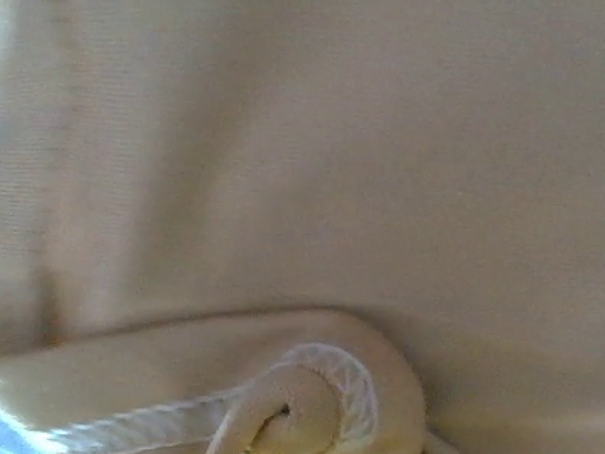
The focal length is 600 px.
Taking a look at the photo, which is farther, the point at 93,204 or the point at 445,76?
the point at 93,204

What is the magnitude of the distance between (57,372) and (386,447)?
5.2 cm

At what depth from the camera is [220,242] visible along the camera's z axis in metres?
0.086

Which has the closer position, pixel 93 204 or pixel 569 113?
pixel 569 113

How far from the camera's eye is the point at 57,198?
93 millimetres

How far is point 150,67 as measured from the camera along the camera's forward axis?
0.078 metres

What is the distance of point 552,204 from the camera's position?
0.068m

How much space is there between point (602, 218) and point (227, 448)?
0.057 m

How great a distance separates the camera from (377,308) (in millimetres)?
82

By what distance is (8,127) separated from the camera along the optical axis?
9.0 centimetres

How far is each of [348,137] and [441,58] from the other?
1.4 cm

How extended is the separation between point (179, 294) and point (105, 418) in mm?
21

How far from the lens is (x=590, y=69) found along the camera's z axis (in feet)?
0.199

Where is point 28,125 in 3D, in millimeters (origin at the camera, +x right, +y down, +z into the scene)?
(-39, -14, 89)

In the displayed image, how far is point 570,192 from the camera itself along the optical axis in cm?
6.6

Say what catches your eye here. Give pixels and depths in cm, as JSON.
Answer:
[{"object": "white cover", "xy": [186, 367], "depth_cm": 8.8}]

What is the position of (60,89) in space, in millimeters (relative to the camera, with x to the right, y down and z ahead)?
(-33, -19, 85)
